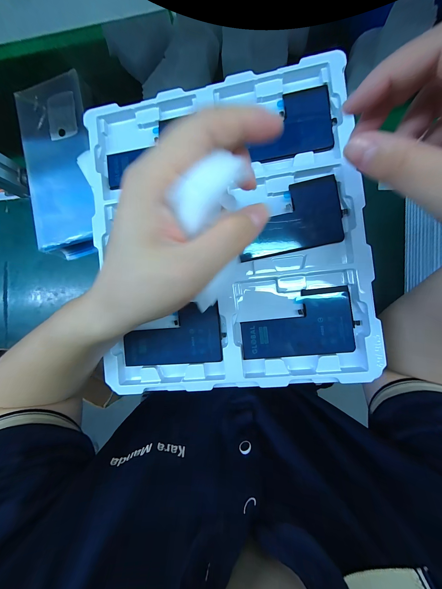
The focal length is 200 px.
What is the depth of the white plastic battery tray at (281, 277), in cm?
21.4
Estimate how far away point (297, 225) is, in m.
0.204
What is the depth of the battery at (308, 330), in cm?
20.6
